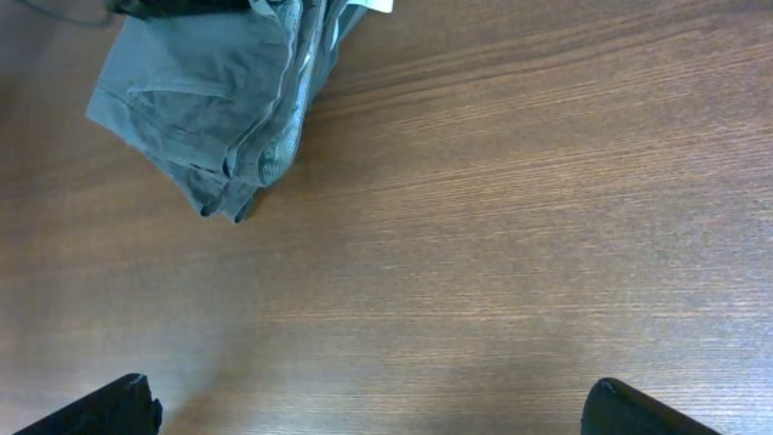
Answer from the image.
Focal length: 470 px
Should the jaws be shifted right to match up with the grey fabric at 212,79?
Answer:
no
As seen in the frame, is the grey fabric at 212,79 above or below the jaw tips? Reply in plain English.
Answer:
The grey fabric at 212,79 appears above the jaw tips in the frame.
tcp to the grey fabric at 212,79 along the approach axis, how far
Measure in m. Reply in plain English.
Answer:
Approximately 0.367 m.
